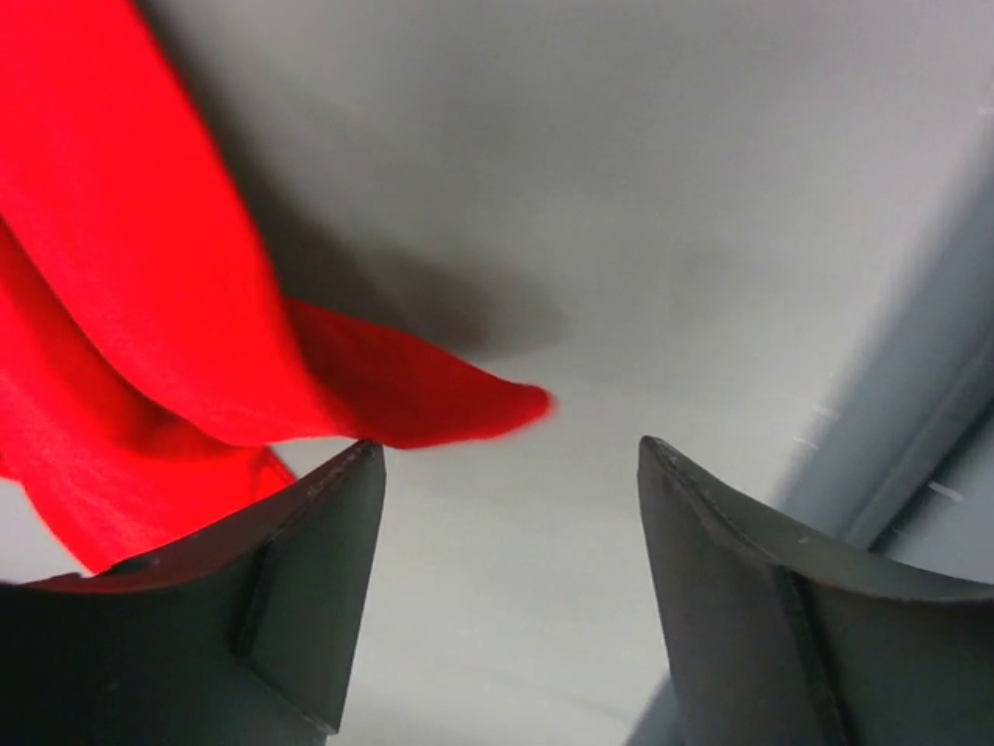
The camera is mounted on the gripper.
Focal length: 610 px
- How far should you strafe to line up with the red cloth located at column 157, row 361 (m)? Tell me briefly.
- Estimate: 0.096 m to the left.
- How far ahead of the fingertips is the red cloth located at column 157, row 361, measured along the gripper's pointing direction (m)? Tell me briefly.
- Looks like 0.026 m.
